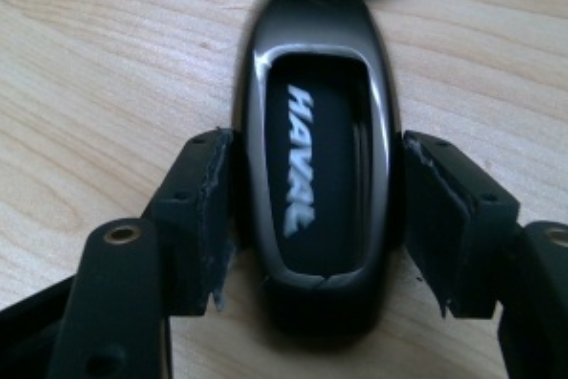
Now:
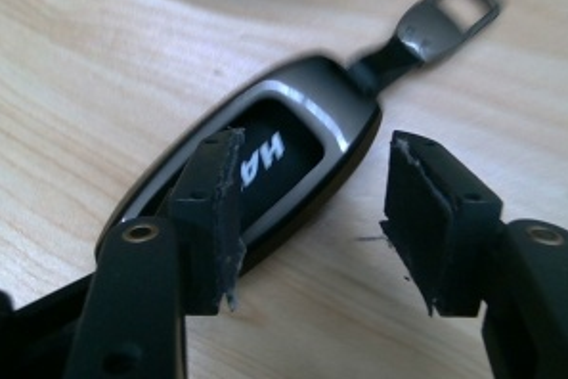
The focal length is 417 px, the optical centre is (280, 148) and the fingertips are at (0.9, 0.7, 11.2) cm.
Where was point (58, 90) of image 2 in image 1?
[30, 67]
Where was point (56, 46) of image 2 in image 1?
[29, 21]
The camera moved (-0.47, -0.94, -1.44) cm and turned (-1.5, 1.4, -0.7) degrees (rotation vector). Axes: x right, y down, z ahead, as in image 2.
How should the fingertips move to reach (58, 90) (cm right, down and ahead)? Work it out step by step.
In image 1: (30, 67)
Lens distortion: small
Without the rotation = (30, 67) rotated by (1.5, -1.4, 0.7) degrees = (16, 51)
Parallax in x = 16 - 58 = -42 px
Pixels from centre = 16 - 280 = -264 px
Depth = (focal length × move right - pixels from centre × move ahead) / parallax = (417 × (-0.47) - (-264) × (-1.44)) / (-42) = (-195.99 - 380.16) / (-42) = -576.15 / (-42) = 13.7 cm
Right of the camera = (x - centre x) × depth / focal length = (58 - 280) × 13.7 / 417 = -7.3 cm
Down from the camera = (y - centre y) × depth / focal length = (90 - 148) × 13.7 / 417 = -1.9 cm
Offset = (right, down, depth) - fingertips = (-7.3, -1.9, 13.7) - (0.9, 0.7, 11.2) = (-8.2, -2.6, 2.5) cm
Between the fingers? no
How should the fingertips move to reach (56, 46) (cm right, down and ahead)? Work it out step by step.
In image 1: (29, 21)
Lens distortion: small
Without the rotation = (29, 21) rotated by (1.5, -1.4, 0.7) degrees = (14, 4)
Parallax in x = 14 - 56 = -42 px
Pixels from centre = 14 - 280 = -266 px
Depth = (focal length × move right - pixels from centre × move ahead) / parallax = (417 × (-0.47) - (-266) × (-1.44)) / (-42) = (-195.99 - 383.04) / (-42) = -579.03 / (-42) = 13.8 cm
Right of the camera = (x - centre x) × depth / focal length = (56 - 280) × 13.8 / 417 = -7.4 cm
Down from the camera = (y - centre y) × depth / focal length = (46 - 148) × 13.8 / 417 = -3.4 cm
Offset = (right, down, depth) - fingertips = (-7.4, -3.4, 13.8) - (0.9, 0.7, 11.2) = (-8.3, -4.1, 2.6) cm
Between the fingers? no
